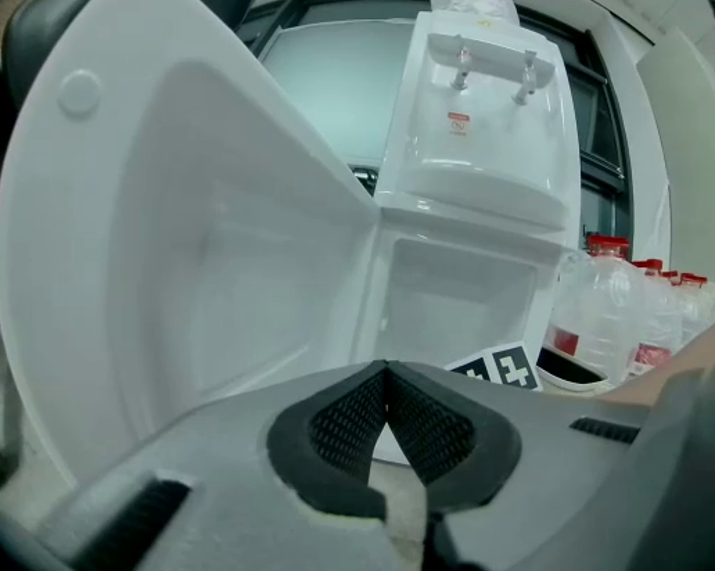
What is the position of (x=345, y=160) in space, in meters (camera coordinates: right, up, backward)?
(-0.075, 0.654, -0.982)

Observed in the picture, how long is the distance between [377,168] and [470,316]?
0.91 metres

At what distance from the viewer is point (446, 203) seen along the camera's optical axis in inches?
8.94

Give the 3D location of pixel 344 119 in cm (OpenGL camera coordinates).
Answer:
(-9.6, 90.8, -95.0)

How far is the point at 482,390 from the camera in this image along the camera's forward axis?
7.3 cm

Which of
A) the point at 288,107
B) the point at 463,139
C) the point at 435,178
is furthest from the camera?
the point at 463,139

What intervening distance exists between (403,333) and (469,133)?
0.34 m

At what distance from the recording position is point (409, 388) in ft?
0.29

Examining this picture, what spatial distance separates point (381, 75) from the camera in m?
0.86

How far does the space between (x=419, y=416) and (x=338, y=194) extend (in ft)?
0.52

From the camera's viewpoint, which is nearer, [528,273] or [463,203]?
[463,203]

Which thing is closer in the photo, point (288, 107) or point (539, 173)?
point (288, 107)

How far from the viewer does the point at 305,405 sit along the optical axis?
72 mm

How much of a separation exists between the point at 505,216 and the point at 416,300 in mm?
176

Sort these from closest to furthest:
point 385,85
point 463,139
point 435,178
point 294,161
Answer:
point 294,161
point 435,178
point 463,139
point 385,85

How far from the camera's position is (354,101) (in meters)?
0.92

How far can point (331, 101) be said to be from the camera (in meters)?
0.95

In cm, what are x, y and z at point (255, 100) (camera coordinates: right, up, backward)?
(-4.2, 6.9, -5.9)

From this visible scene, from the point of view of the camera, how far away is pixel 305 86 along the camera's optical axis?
3.178ft

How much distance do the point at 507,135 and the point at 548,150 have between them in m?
0.07

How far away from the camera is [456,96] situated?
0.23 m

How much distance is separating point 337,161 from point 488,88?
35.0 centimetres
